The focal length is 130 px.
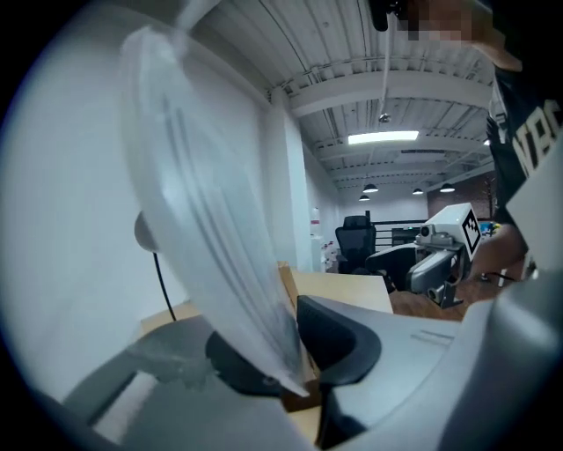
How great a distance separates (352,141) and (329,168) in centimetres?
296.0

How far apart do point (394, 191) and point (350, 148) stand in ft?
9.98

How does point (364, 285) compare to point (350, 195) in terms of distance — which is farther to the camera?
point (350, 195)

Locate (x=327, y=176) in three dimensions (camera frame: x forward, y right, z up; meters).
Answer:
(4.380, 1.467, 1.865)

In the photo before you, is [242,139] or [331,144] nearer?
[242,139]

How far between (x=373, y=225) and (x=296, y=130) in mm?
1590

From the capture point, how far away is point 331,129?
222.7cm

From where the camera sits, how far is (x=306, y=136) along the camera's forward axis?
2.40 metres

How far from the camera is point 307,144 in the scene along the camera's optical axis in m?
2.42

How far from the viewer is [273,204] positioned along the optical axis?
1.42 meters

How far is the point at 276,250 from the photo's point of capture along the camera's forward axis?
1453 millimetres

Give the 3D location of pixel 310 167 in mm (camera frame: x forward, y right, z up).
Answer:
(2823, 567, 1400)

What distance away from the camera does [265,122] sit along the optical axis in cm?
133.0

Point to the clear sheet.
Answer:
[203,230]

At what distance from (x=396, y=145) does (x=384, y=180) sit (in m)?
2.50

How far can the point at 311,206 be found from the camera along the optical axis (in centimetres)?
272.3

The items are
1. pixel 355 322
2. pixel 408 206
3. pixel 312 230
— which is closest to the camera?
pixel 355 322

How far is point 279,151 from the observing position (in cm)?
132.4
